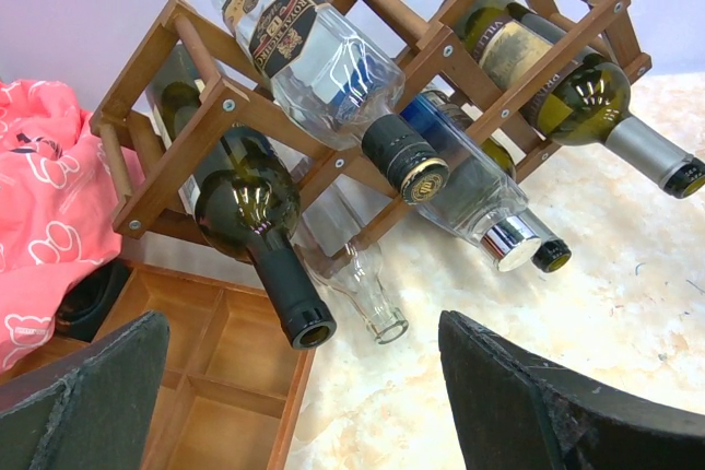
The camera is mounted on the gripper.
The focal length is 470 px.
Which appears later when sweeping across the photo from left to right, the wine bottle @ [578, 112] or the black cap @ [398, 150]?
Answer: the wine bottle
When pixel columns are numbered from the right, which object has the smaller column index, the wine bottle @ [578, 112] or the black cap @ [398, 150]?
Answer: the wine bottle
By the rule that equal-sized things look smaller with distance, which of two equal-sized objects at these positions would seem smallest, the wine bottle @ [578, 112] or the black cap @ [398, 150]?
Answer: the wine bottle
